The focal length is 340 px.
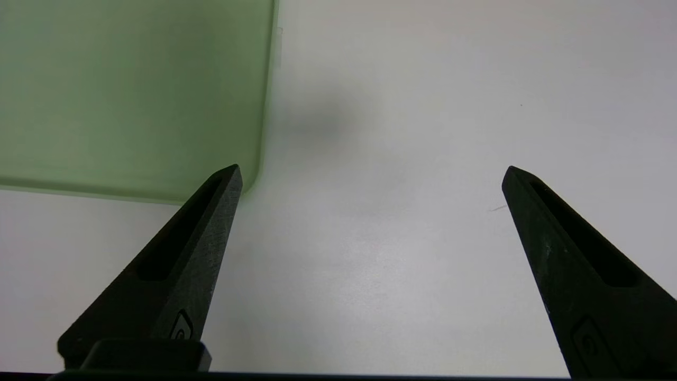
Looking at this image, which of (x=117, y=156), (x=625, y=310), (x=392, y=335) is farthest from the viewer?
(x=392, y=335)

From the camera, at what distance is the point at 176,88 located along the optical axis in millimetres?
255

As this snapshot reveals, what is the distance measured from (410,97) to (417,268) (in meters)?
0.14

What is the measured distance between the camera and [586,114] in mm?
289

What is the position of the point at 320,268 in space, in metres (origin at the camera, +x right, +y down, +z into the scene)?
(-0.016, 0.060, 0.276)

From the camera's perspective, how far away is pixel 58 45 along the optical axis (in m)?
0.25

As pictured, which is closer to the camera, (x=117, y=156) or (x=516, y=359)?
(x=117, y=156)

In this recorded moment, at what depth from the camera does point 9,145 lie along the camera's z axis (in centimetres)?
24.7

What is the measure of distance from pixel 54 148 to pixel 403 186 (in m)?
0.26

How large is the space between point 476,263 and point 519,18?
20.5 centimetres

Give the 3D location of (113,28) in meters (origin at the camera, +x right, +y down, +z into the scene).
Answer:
(-0.167, -0.120, 0.248)

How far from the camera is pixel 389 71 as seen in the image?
271 millimetres

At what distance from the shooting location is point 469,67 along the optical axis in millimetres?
277

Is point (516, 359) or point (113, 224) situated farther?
point (516, 359)

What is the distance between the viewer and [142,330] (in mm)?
61

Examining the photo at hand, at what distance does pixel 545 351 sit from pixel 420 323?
0.12 metres

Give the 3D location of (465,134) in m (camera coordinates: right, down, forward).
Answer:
(0.102, -0.048, 0.280)

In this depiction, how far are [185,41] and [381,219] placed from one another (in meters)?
0.20

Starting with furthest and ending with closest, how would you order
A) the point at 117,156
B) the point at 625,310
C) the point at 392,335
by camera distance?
the point at 392,335
the point at 117,156
the point at 625,310

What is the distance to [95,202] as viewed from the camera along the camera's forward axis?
0.26 m

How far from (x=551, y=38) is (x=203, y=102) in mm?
287

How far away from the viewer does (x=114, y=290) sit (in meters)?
0.07

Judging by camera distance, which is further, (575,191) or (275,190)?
(575,191)
